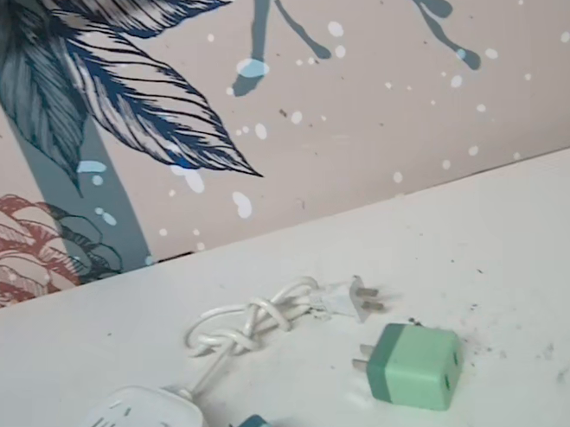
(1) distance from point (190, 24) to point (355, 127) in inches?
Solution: 7.3 inches
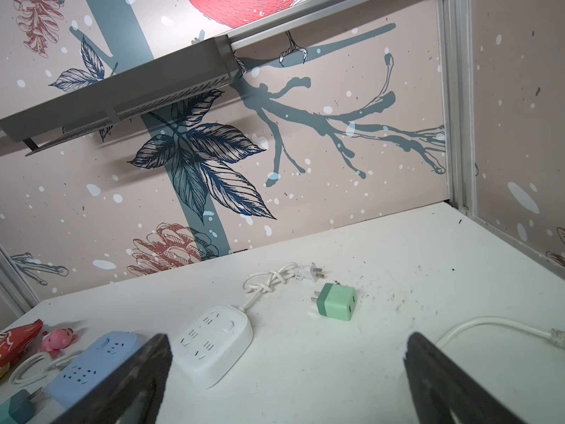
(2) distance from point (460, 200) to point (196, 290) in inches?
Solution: 24.2 inches
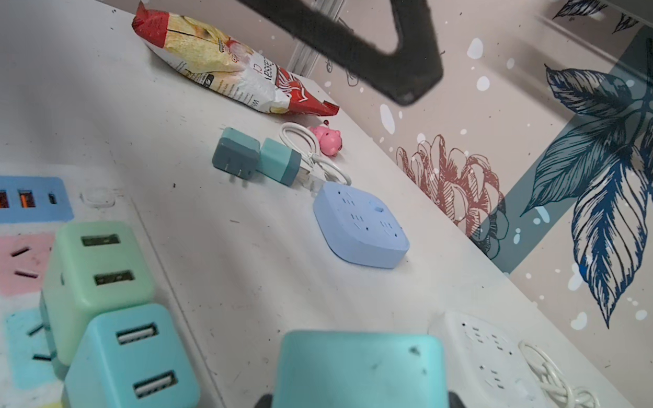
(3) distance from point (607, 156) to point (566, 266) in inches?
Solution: 6.5 inches
